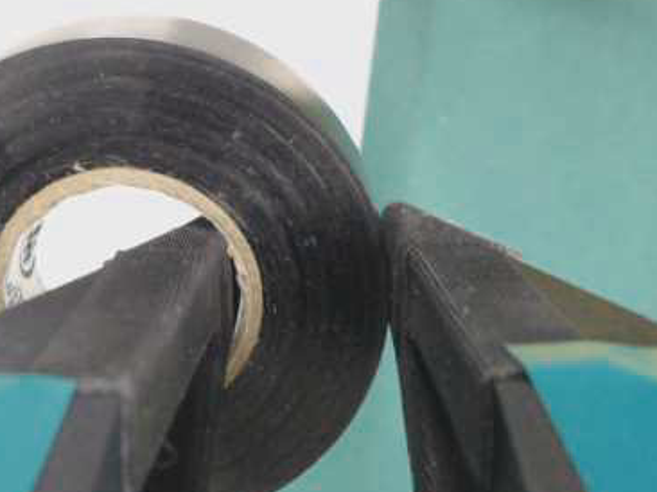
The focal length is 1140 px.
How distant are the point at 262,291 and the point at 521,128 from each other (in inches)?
4.47

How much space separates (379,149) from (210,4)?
4.6cm

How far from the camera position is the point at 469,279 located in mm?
120

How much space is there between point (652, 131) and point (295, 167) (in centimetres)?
12.8

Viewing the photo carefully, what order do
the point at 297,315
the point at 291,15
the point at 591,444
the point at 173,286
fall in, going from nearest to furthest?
1. the point at 591,444
2. the point at 173,286
3. the point at 297,315
4. the point at 291,15

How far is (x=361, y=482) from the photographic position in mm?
245

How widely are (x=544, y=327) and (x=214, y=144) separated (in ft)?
0.156

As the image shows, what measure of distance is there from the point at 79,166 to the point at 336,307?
0.121 feet

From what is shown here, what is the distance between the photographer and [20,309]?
0.116m

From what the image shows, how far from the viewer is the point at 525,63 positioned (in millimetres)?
241

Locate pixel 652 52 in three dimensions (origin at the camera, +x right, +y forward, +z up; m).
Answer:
(0.068, 0.242, 0.041)

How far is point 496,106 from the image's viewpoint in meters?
0.242

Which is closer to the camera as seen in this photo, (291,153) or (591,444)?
(591,444)

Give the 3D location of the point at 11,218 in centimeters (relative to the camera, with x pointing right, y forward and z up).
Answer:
(-3.9, 13.8, 0.3)

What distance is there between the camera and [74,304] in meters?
0.121

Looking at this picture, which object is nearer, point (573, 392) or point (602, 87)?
point (573, 392)

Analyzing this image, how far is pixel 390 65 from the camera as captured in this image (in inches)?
9.45

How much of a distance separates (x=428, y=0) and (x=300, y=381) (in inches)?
4.58

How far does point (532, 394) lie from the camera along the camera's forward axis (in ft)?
0.307

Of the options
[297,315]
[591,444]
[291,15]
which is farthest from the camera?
[291,15]

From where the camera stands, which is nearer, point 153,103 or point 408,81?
point 153,103

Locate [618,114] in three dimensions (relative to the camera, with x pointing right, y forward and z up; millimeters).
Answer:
(61, 243, 28)

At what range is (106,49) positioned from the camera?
0.131 meters
